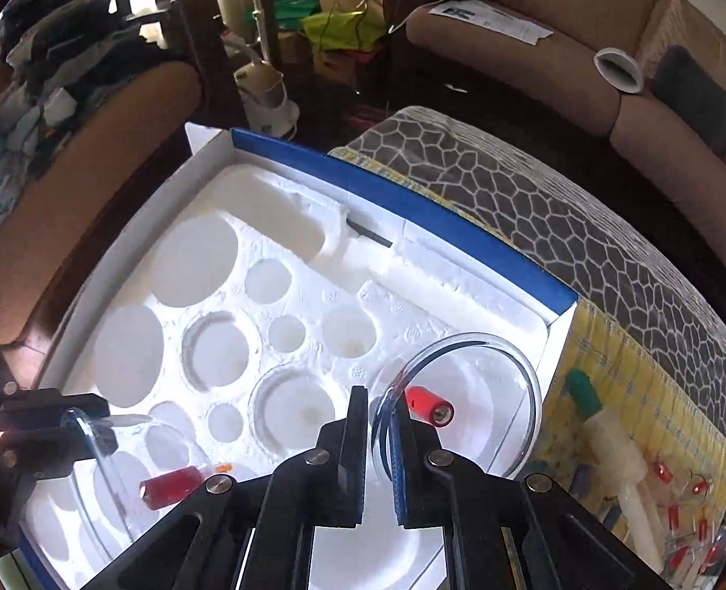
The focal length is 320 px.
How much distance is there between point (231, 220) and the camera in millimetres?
200

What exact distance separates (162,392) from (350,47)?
3.801 feet

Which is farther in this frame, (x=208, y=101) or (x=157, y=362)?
(x=208, y=101)

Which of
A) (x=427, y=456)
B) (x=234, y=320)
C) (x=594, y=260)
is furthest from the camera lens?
(x=594, y=260)

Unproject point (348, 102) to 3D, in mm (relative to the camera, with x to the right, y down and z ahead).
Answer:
(-59, -694, 1001)

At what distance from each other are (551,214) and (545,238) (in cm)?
4.0

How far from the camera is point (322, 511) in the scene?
64 millimetres

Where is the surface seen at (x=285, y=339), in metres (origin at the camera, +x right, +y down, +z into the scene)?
(-0.042, 0.024, 0.169)

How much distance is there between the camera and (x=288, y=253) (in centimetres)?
18.9

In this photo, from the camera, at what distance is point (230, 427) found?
0.488ft

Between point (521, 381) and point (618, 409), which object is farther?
point (618, 409)

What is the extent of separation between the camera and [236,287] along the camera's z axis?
0.594 ft

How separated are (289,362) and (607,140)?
34.58 inches

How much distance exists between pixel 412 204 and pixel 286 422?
5.56 inches

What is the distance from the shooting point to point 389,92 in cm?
95.6

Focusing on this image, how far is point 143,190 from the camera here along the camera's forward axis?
0.530 meters

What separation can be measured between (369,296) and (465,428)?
0.089m

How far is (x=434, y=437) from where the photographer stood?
0.290 feet

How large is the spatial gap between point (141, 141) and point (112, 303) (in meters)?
0.520

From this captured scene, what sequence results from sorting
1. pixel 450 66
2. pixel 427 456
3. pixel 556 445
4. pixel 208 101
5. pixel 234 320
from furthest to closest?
pixel 450 66
pixel 208 101
pixel 556 445
pixel 234 320
pixel 427 456

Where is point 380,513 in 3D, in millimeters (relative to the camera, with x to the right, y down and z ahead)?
(8, 110, 134)

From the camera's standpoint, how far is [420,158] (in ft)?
1.102

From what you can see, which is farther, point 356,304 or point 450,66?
point 450,66
